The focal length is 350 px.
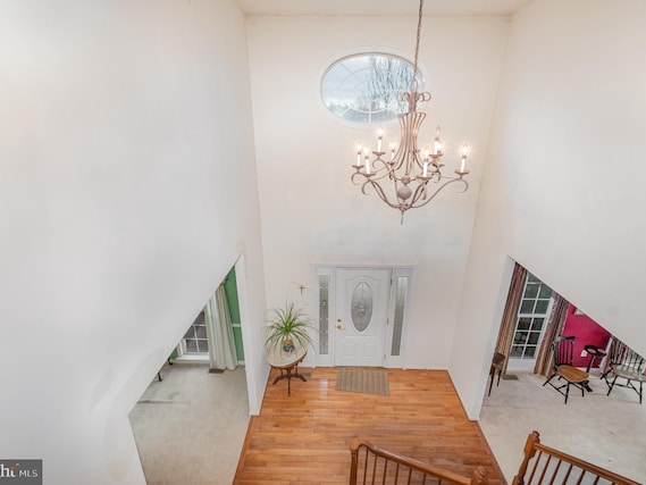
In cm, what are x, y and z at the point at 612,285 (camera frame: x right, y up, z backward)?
(191, -29, -226)

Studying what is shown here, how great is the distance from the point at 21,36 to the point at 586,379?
6793 millimetres

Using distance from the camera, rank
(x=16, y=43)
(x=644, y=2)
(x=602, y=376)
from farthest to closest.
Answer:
(x=602, y=376), (x=644, y=2), (x=16, y=43)

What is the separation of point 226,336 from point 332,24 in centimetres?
438

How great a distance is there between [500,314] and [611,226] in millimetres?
1960

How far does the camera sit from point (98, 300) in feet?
5.18

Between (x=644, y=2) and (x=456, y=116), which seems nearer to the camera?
(x=644, y=2)

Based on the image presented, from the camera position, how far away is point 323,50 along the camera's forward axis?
399 cm

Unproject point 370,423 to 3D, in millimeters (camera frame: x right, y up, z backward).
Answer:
(623, -2357, -4509)

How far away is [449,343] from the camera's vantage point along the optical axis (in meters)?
5.37

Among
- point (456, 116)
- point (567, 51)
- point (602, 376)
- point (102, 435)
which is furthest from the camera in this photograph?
point (602, 376)

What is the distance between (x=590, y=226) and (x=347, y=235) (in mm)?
2830

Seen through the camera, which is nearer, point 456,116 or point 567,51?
point 567,51

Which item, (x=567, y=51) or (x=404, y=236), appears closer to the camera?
(x=567, y=51)

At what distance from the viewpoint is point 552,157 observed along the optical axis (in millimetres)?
2938

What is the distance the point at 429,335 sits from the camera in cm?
533

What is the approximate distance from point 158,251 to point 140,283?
0.25 m

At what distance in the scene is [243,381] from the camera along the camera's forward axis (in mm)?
5237

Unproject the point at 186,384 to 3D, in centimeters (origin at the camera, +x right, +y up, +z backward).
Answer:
(-203, -212, -518)

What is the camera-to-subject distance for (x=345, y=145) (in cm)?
437

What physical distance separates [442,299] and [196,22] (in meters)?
4.45

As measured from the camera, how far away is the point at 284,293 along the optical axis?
5.19m

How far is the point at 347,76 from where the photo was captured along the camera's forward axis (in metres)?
4.20
